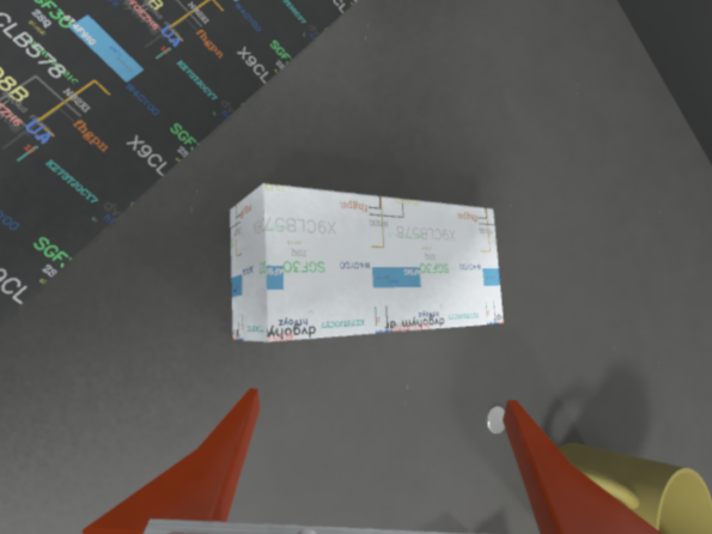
dist the box at pixel (358, 265) to pixel (646, 235)? Measure in cm. Return JSON.
Answer:
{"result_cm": 43.7}
dist the coin at pixel (496, 419) to pixel (290, 131)? Measure in cm. Return JSON.
Answer:
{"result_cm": 26.8}
Give me the depth of the coin at pixel (496, 419). Measure in cm. Return JSON.
Answer:
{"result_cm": 36.0}
Is distance camera to pixel (614, 158) smaller than 20 cm? Return JSON.
Answer:
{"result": false}
Guess how far pixel (469, 67) is from the lens. Measure in cm. Return JSON.
Answer:
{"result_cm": 39.7}
Of the mug at pixel (647, 492) and the box at pixel (358, 265), which lies nearer to the camera? Return JSON.
Answer:
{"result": "box"}
How far does pixel (515, 146) lie from the point of view of this shot? Measure in cm. Return JSON.
Answer:
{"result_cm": 41.6}
